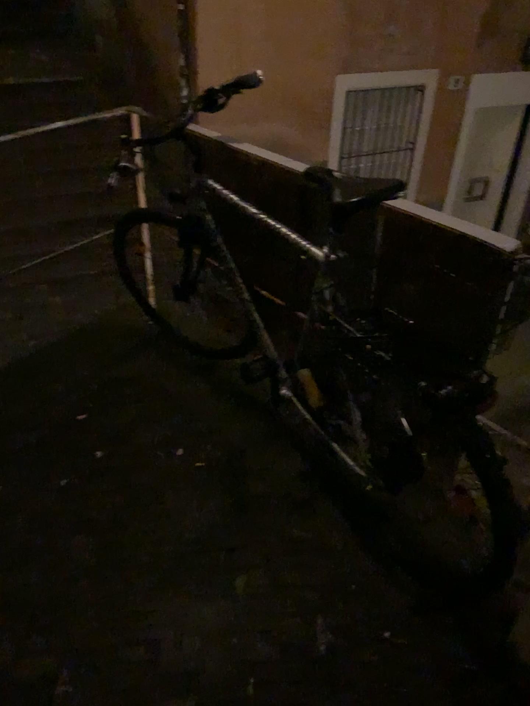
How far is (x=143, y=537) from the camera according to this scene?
1.71 meters

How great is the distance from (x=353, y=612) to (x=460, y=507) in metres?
0.40

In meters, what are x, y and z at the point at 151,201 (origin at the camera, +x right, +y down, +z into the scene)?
(-0.39, -0.50, 2.05)

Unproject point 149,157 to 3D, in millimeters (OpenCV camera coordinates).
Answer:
(-375, -616, 1920)

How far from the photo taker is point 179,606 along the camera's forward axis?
60.0 inches

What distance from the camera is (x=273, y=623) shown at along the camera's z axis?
1.50 m

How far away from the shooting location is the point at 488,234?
4.43ft

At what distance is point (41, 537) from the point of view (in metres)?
1.69

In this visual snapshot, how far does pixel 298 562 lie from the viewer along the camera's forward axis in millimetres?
1649

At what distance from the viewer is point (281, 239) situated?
1.97 m

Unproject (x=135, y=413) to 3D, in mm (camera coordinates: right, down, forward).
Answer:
(-472, 251, 2156)

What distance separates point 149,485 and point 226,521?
29 centimetres

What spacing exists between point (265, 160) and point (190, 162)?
0.79 ft

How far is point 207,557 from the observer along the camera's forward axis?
1.66 metres

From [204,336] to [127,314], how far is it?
497mm

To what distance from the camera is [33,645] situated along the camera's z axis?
142 centimetres
